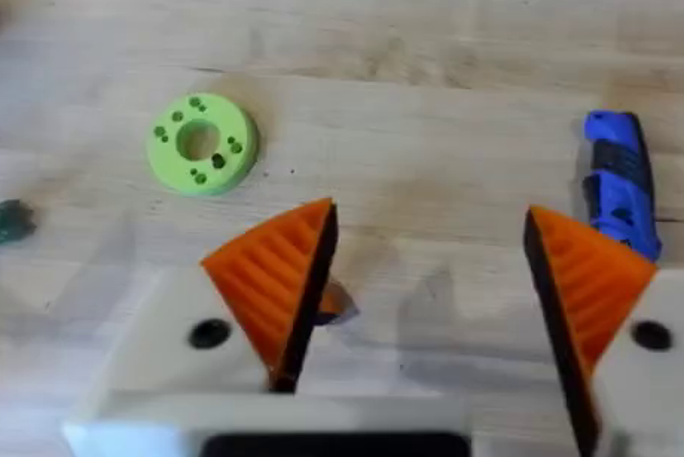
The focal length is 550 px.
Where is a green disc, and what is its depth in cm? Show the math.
Position in the image: (205, 136)
Endpoints: (164, 183), (238, 109)
Span in the image = √((238 - 164)² + (183 - 109)²) = 105 px
Actual span ≈ 8.8 cm
Depth = focal length · actual span / span in the image = 550 · 8.8 / 105 = 46.1 cm
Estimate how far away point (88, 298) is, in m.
0.46
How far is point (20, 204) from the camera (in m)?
0.47
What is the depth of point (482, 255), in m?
0.45
